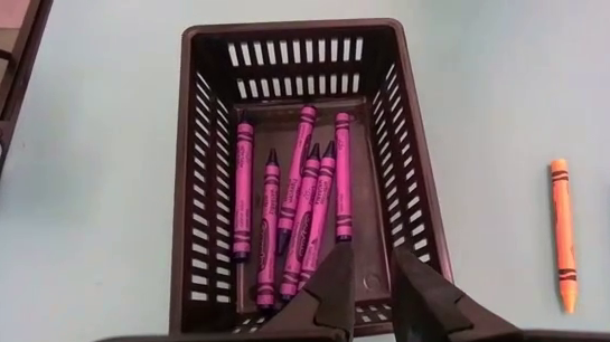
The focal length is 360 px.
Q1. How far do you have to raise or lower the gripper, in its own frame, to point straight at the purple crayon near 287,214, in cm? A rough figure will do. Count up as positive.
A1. -2

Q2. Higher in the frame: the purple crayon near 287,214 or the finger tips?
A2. the purple crayon near 287,214

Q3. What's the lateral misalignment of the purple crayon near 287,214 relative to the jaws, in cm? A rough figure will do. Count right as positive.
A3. -4

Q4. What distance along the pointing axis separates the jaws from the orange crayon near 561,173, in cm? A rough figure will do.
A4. 12

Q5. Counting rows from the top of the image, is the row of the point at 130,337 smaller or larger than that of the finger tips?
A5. larger

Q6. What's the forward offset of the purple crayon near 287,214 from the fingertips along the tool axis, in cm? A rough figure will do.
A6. 9

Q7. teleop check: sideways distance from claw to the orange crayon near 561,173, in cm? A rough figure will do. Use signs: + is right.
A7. 12

